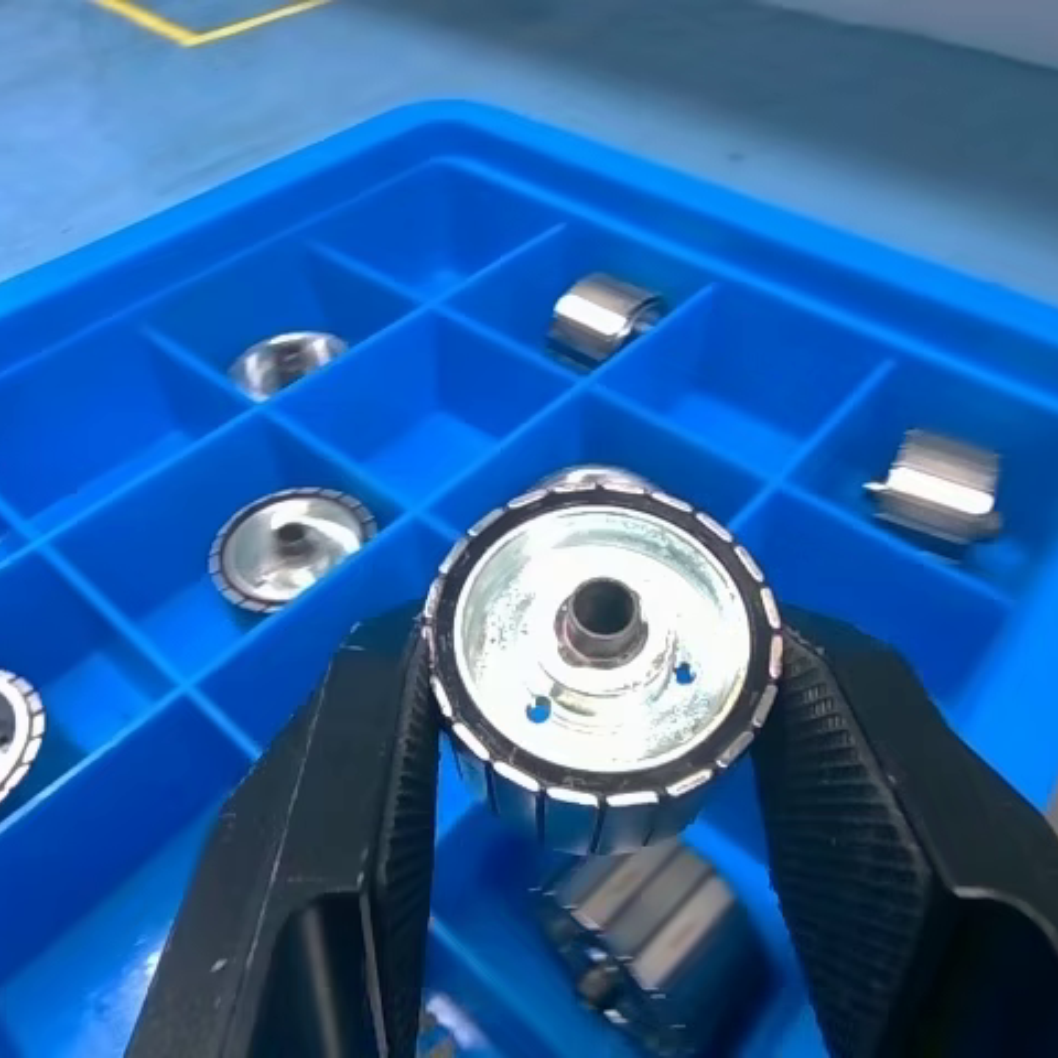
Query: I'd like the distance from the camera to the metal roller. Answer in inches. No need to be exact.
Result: 3 inches
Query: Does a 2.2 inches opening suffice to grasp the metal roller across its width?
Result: yes
